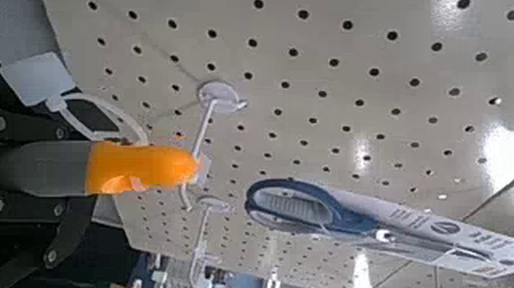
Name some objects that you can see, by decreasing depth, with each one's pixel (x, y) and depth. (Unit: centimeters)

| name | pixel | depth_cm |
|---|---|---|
| metal pegboard hook | [215, 96] | 28.3 |
| blue handled scissors | [285, 205] | 23.3 |

